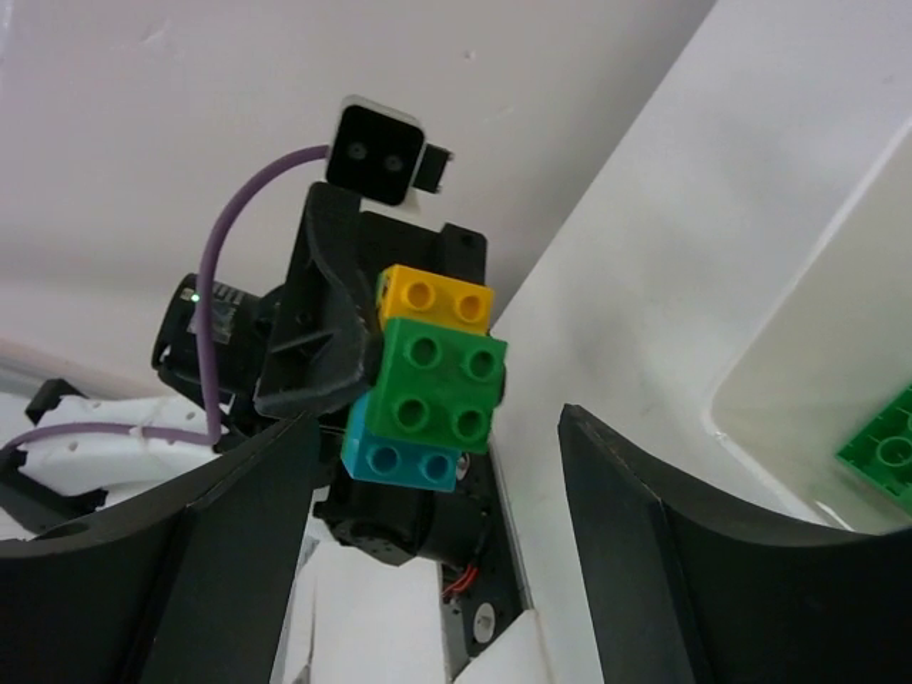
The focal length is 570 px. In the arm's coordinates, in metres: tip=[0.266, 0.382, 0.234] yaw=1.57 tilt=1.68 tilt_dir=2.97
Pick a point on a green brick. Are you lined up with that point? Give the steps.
Green brick: pixel (438, 391)
Where the gripper would land if lowered straight down: (439, 418)
Error right in the picture ≈ 0.001 m
Error up in the picture ≈ 0.009 m
Picture right, in the arm's axes = (cos(yaw), sin(yaw)) = (cos(1.57), sin(1.57)) = (0.001, 1.000)
Picture up, in the arm's axes = (-sin(yaw), cos(yaw)) = (-1.000, 0.001)
Move = error right × picture right + error up × picture up = 0.001 × (0.001, 1.000) + 0.009 × (-1.000, 0.001) = (-0.009, 0.001) m
Goal = tip + move = (0.266, 0.382) + (-0.009, 0.001) = (0.257, 0.383) m
Length of the move = √((-0.009)² + 0.001²) = 0.009 m
Lined up (within 0.02 m)? 0.009 < 0.02, so yes
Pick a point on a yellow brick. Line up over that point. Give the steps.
Yellow brick: pixel (409, 292)
Where the gripper would land if lowered straight down: (439, 418)
Error right in the picture ≈ 0.009 m, after correcting for the viewing angle (in raw pixels, the point is left of the landing spot)
Error up in the picture ≈ 0.034 m
Picture right, in the arm's axes = (cos(yaw), sin(yaw)) = (cos(1.57), sin(1.57)) = (0.001, 1.000)
Picture up, in the arm's axes = (-sin(yaw), cos(yaw)) = (-1.000, 0.001)
Move = error right × picture right + error up × picture up = 0.009 × (0.001, 1.000) + 0.034 × (-1.000, 0.001) = (-0.034, 0.009) m
Goal = tip + move = (0.266, 0.382) + (-0.034, 0.009) = (0.232, 0.391) m
Length of the move = √((-0.034)² + 0.009²) = 0.035 m
Lined up before the move (within 0.02 m)? 0.035 ≥ 0.02, so no
